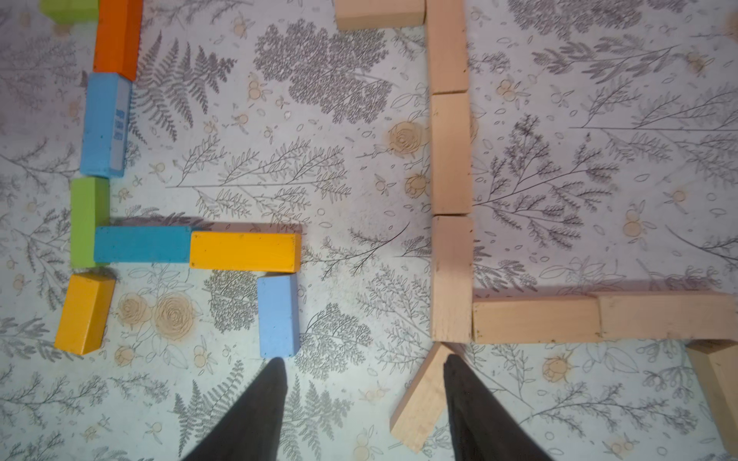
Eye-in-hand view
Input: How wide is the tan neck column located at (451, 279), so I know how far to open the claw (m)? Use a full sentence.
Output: The tan neck column located at (451, 279) is roughly 0.031 meters across.
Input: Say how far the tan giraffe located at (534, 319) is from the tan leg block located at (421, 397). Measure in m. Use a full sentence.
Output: Taking depth into account, the tan giraffe located at (534, 319) and the tan leg block located at (421, 397) are 0.101 meters apart.
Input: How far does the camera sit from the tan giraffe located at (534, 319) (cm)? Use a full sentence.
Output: The tan giraffe located at (534, 319) has a depth from the camera of 19.2 centimeters.
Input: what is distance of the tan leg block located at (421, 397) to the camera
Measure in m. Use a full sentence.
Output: The distance from the camera to the tan leg block located at (421, 397) is 0.198 meters.
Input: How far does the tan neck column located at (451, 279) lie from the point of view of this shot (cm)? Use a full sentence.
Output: In this image, the depth of the tan neck column located at (451, 279) is roughly 19.8 centimeters.
